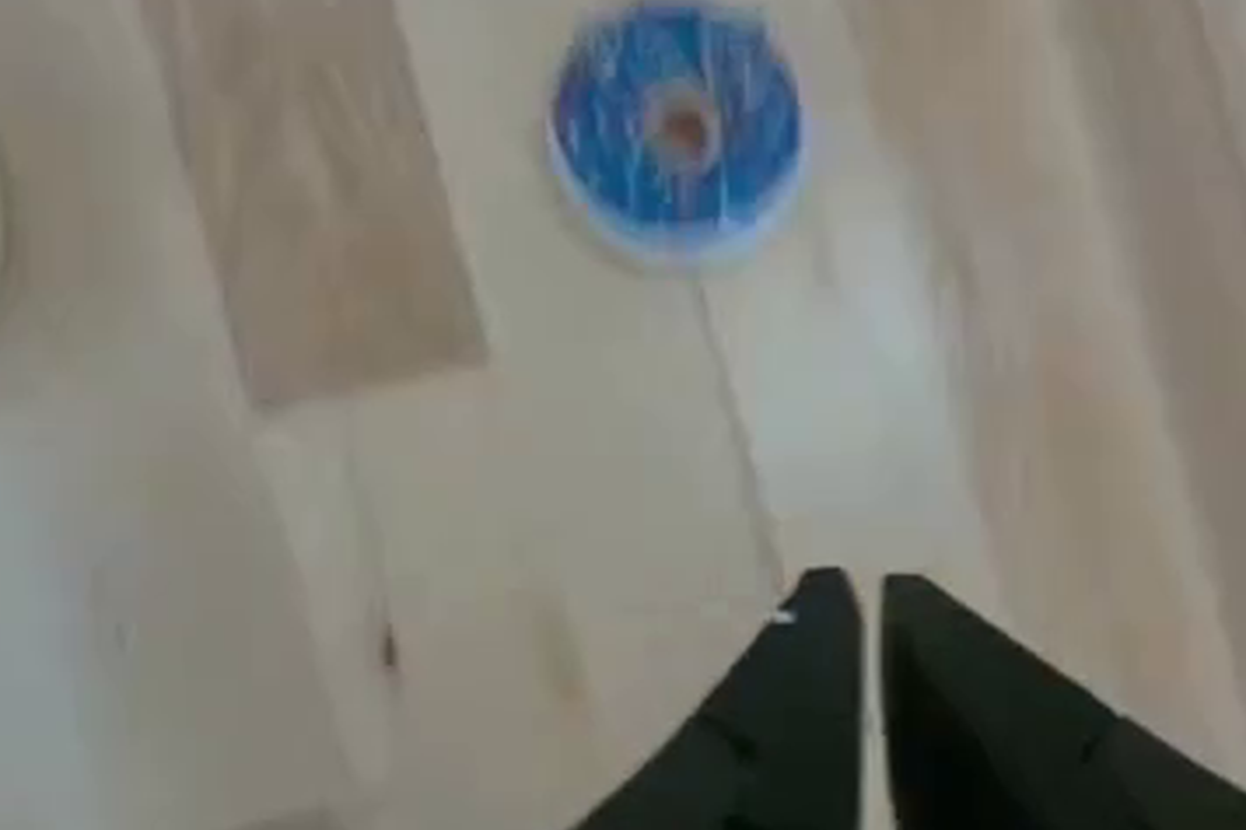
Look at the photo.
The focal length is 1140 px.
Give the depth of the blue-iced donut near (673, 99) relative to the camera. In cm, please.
21.3 cm
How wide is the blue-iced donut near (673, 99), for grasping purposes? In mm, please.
47 mm
